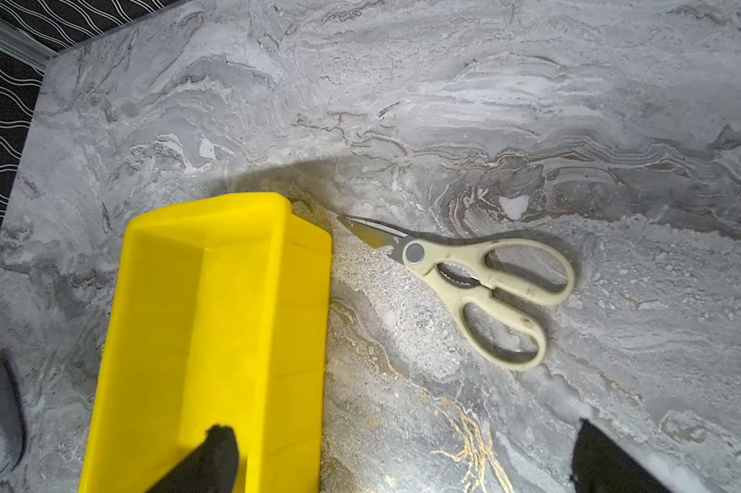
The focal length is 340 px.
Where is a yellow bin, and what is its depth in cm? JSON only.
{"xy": [217, 325], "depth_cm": 33.6}
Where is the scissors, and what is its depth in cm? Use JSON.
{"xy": [422, 254], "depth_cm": 26.2}
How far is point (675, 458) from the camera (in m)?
0.19
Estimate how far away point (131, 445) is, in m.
0.29
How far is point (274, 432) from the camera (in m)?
0.22
